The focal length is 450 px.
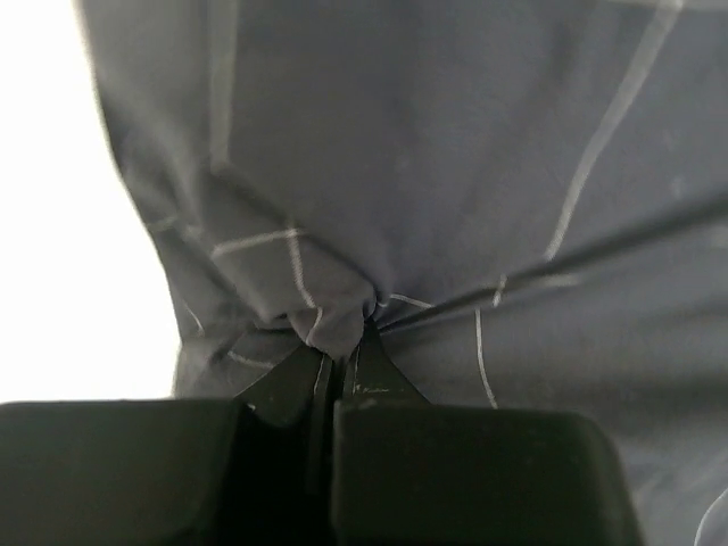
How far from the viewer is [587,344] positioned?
0.148m

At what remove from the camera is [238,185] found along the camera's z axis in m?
0.124

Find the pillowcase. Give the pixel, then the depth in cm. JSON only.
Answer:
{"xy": [330, 313], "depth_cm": 12.1}

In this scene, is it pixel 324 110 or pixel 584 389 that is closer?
pixel 324 110

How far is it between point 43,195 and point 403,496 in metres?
0.190

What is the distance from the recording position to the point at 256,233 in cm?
12.7

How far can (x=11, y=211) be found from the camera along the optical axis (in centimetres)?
16.6

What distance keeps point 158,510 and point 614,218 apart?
0.466 feet

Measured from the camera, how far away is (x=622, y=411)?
6.18 inches

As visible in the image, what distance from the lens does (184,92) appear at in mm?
117

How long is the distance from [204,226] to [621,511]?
118 millimetres

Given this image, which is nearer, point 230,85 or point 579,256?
point 230,85

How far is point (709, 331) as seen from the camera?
0.148 metres

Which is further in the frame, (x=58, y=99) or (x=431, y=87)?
(x=58, y=99)

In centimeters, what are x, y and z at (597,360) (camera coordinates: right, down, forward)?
(7.9, 2.8, 15.0)

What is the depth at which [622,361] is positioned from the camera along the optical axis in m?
0.150

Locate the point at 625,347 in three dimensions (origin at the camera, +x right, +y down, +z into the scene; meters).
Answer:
(0.088, 0.024, 0.149)

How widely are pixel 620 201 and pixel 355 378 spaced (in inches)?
3.85
